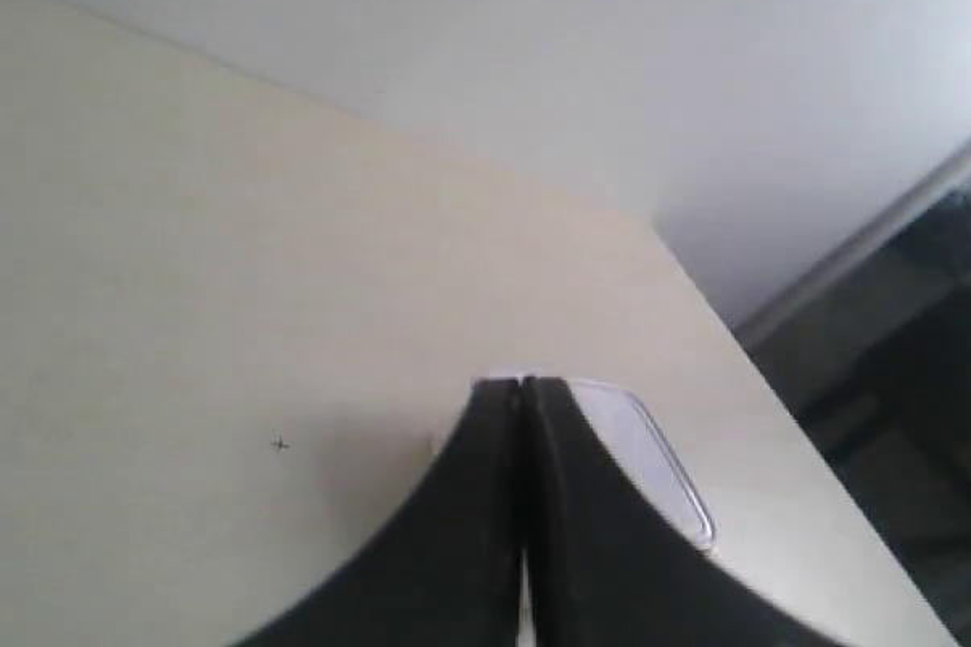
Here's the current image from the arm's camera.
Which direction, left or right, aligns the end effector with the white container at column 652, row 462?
Right for the white container at column 652, row 462.
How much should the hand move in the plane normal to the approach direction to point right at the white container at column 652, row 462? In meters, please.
It's 0.090 m right and 0.254 m down.
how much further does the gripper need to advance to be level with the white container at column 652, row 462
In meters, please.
About 0.329 m.
